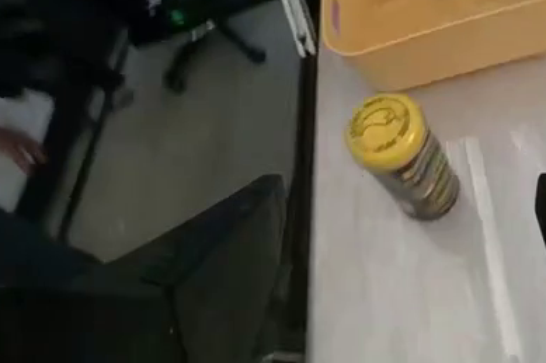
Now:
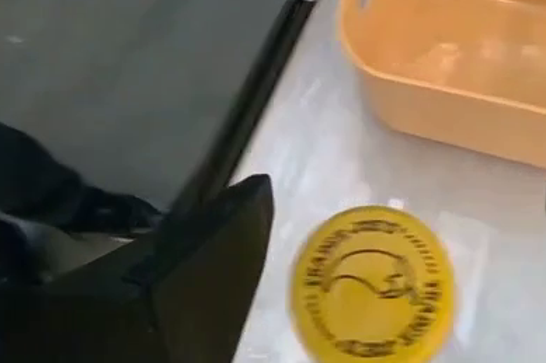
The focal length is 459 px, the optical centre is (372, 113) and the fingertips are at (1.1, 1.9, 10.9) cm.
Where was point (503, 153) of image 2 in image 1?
[464, 69]
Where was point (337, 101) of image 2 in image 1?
[352, 96]
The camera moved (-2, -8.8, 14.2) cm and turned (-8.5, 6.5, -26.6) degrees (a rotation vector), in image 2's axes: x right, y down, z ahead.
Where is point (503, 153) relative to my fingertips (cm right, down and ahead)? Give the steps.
Same point in image 1: (464, 69)
Lens distortion: small
Corrected for the turn = (464, 69) rotated by (8.5, -6.5, 26.6) degrees = (439, 37)
Disparity in y = 37 − 153 = -116 px
Pixels from centre = 37 − 113 = -76 px
Depth = (focal length × move down − pixels from centre × move ahead) ÷ disparity = (459 × (-8.8) − (-76) × 14.2) ÷ (-116) = (-4039.2 − (-1079.2)) ÷ (-116) = -2960 ÷ (-116) = 25.5 cm
Right of the camera = (x − centre x) × depth ÷ focal length = (503 − 372) × 25.5 ÷ 459 = 7.3 cm
Down from the camera = (y − centre y) × depth ÷ focal length = (153 − 113) × 25.5 ÷ 459 = 2.2 cm
Offset = (right, down, depth) − fingertips = (7.3, 2.2, 25.5) − (1.1, 1.9, 10.9) = (6.2, 0.3, 14.6) cm
Would closing now pinch that exact spot? no
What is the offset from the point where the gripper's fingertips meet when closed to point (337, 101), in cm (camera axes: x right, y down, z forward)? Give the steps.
Same point in image 1: (352, 96)
Lens distortion: small
Corrected for the turn = (352, 96) rotated by (8.5, -6.5, 26.6) degrees = (326, 9)
Disparity in y = 9 − 101 = -92 px
Pixels from centre = 9 − 113 = -104 px
Depth = (focal length × move down − pixels from centre × move ahead) ÷ disparity = (459 × (-8.8) − (-104) × 14.2) ÷ (-92) = (-4039.2 − (-1476.8)) ÷ (-92) = -2562.4 ÷ (-92) = 27.9 cm
Right of the camera = (x − centre x) × depth ÷ focal length = (337 − 372) × 27.9 ÷ 459 = -2.1 cm
Down from the camera = (y − centre y) × depth ÷ focal length = (101 − 113) × 27.9 ÷ 459 = -0.7 cm
Offset = (right, down, depth) − fingertips = (-2.1, -0.7, 27.9) − (1.1, 1.9, 10.9) = (-3.2, -2.6, 17.0) cm
Would closing now pinch that exact spot? no
